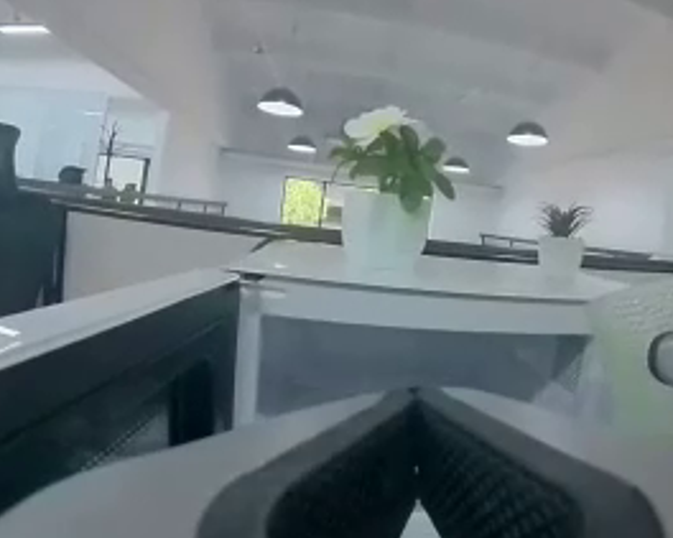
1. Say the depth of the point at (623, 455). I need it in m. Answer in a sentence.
The point at (623, 455) sits 0.06m from the camera.
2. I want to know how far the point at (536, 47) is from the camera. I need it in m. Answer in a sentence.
In camera coordinates, the point at (536, 47) has a depth of 3.51m.
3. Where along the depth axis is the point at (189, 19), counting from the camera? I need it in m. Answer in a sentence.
From the look of it, the point at (189, 19) is 4.01m from the camera.
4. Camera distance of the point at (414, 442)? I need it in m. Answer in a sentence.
The point at (414, 442) appears at a camera distance of 0.11m.
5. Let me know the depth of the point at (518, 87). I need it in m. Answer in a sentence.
Along the camera's viewing axis, the point at (518, 87) is 4.31m out.
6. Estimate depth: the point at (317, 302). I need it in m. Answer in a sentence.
From the lens, the point at (317, 302) is about 0.28m away.
